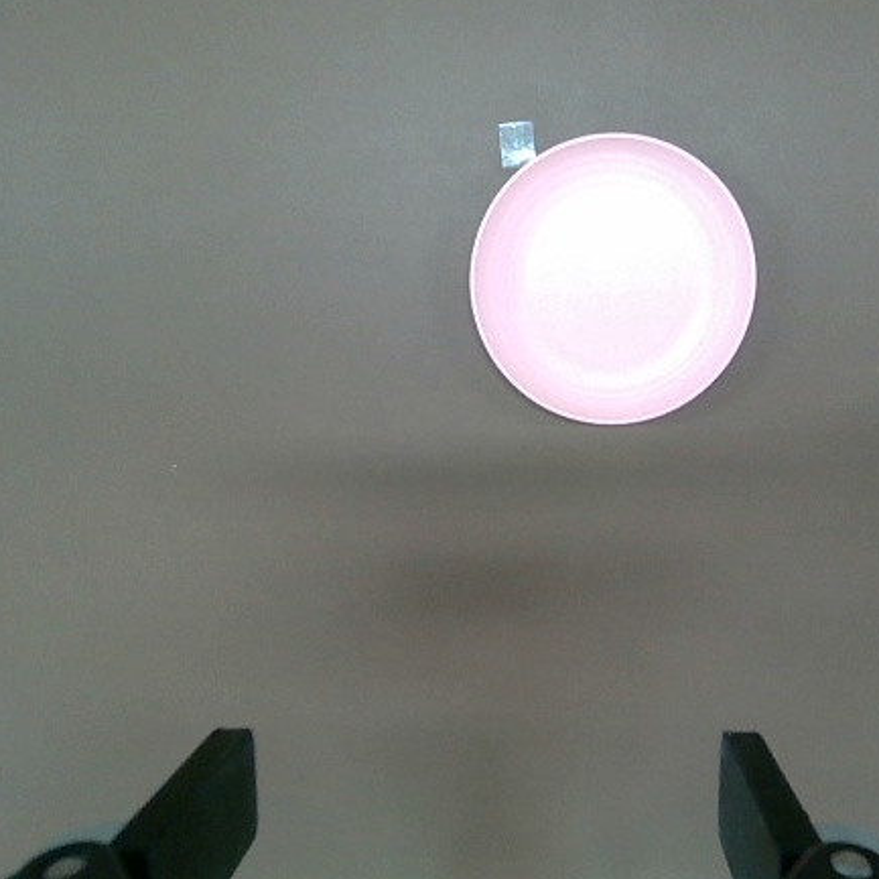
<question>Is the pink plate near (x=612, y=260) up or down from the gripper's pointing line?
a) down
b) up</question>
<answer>b)</answer>
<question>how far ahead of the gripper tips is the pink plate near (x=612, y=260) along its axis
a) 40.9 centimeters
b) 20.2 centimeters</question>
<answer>a)</answer>
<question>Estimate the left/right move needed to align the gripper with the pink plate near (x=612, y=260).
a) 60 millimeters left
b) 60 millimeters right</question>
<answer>b)</answer>
